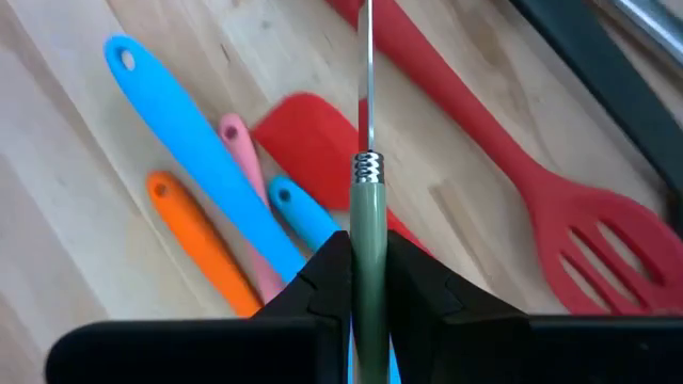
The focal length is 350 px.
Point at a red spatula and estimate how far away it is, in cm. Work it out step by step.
Pixel: (311, 128)
Opposite edges: (291, 178), (348, 121)
Apparent size = √((348 - 291)² + (178 - 121)²) = 81 px
Actual size ≈ 3.9 cm
Distance = focal length × actual size / apparent size = 350 × 3.9 / 81 = 16.9 cm
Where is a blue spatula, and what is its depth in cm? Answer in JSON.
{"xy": [193, 128], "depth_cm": 15.3}
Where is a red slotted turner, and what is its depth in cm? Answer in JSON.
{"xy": [598, 228], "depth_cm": 15.9}
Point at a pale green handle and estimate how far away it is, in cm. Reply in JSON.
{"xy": [368, 208], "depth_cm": 9.1}
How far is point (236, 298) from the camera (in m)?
0.173
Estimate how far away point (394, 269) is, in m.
0.086
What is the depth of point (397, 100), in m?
0.169
